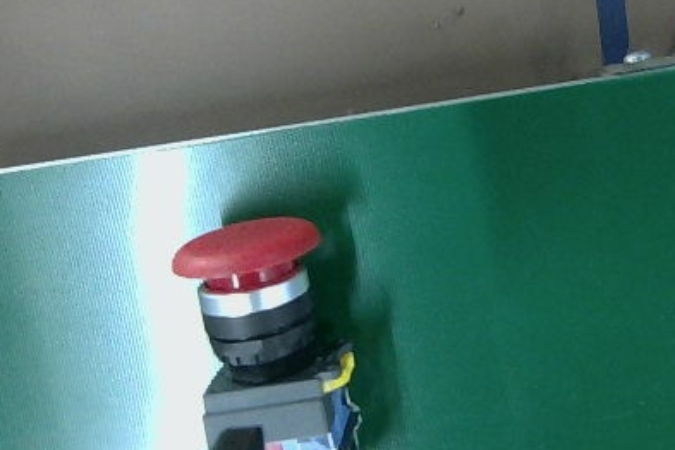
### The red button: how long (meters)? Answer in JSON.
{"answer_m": 0.039}

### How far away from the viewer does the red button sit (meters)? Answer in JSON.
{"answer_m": 0.208}

